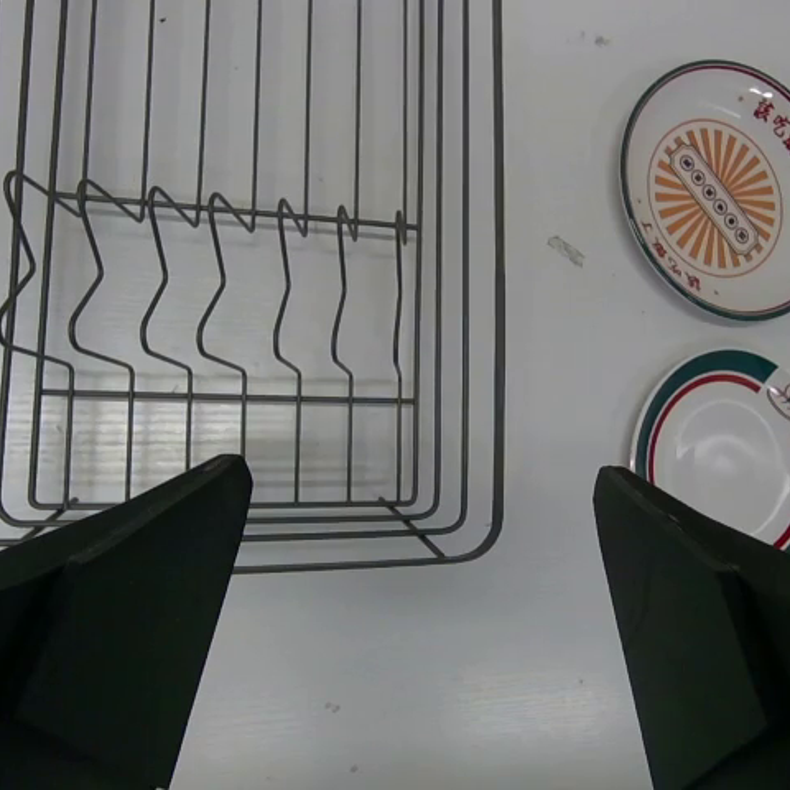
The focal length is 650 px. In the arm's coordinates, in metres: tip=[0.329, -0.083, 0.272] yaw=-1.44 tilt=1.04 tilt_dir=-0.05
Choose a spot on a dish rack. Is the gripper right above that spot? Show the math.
Dish rack: pixel (223, 213)
Where the gripper would land: (311, 477)
Error right in the image ~ -0.060 m
Error up in the image ~ 0.159 m
Image right, in the arm's axes = (cos(yaw), sin(yaw)) = (cos(-1.44), sin(-1.44)) = (0.130, -0.991)
Image up, in the arm's axes = (-sin(yaw), cos(yaw)) = (0.991, 0.130)
Move = error right * image right + error up * image up = -0.060 * (0.130, -0.991) + 0.159 * (0.991, 0.130) = (0.150, 0.080) m
Target = tip + move = (0.329, -0.083) + (0.150, 0.080) = (0.479, -0.003) m
Length of the move = sqrt(0.150**2 + 0.080**2) = 0.170 m
Lined up (within 0.02 m)? 0.170 >= 0.02, so no
